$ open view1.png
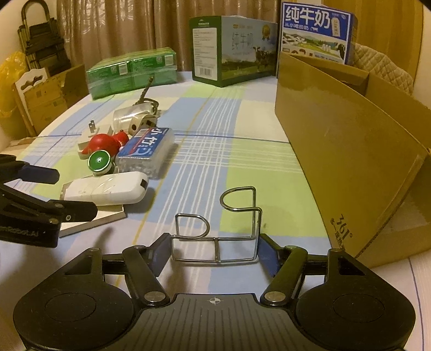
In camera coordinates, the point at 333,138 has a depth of 0.162 metres.
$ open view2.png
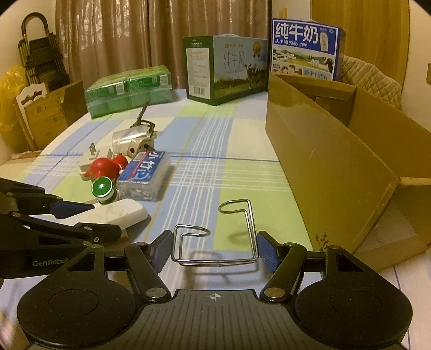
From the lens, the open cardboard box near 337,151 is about 0.139 metres away.
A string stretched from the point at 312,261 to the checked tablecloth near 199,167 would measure 0.253 metres.
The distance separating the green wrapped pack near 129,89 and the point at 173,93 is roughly 0.186 metres.
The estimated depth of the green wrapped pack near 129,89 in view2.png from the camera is 0.500 metres.
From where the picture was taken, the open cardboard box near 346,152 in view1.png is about 0.142 metres away.
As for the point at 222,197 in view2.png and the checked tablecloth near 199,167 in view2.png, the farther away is the checked tablecloth near 199,167 in view2.png.
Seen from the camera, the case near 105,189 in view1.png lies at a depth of 0.195 metres.
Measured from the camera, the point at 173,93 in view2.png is 0.649 metres away.
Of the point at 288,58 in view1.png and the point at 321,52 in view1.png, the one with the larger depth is the point at 321,52 in view1.png.
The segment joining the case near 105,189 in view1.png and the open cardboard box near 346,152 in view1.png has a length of 0.231 metres.
